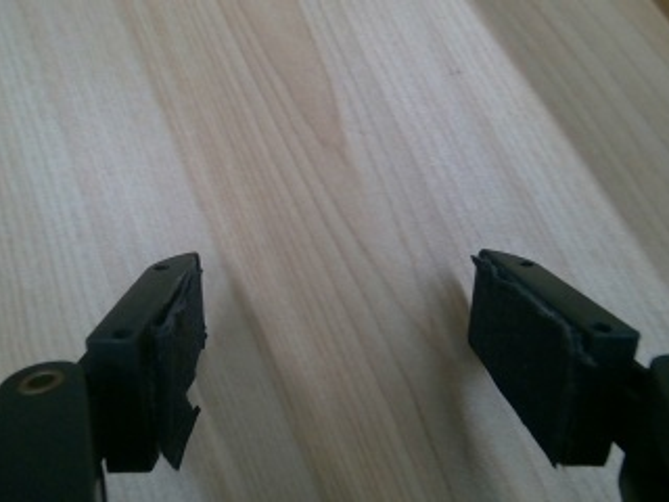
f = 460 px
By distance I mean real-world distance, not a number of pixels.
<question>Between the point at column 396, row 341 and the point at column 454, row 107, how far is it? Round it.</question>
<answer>~6 centimetres</answer>
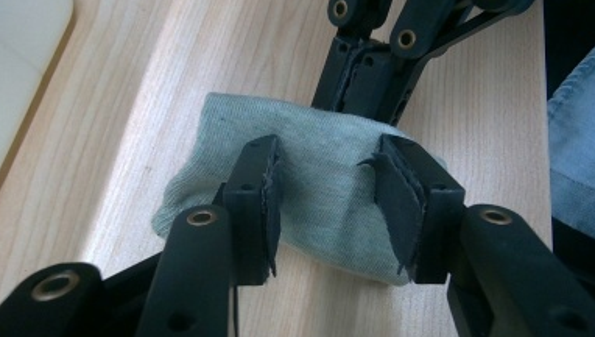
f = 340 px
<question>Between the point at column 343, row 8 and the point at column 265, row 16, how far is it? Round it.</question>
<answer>~7 centimetres</answer>
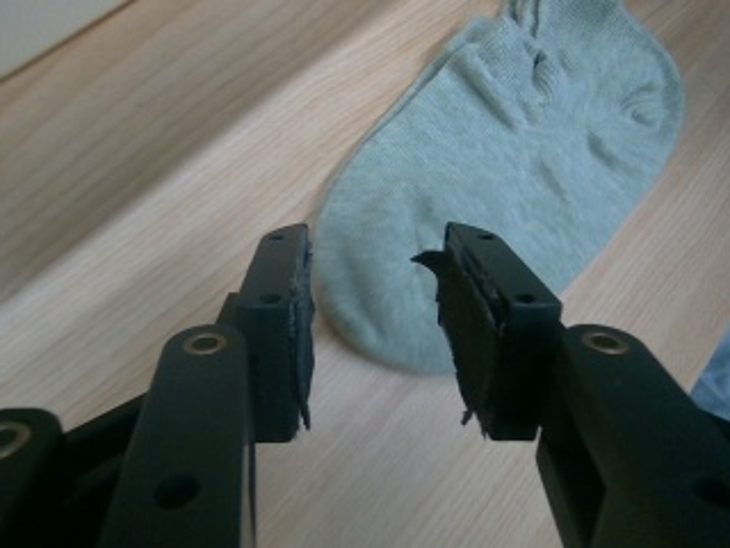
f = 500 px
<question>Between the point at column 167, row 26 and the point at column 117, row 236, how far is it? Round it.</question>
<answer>~6 centimetres</answer>
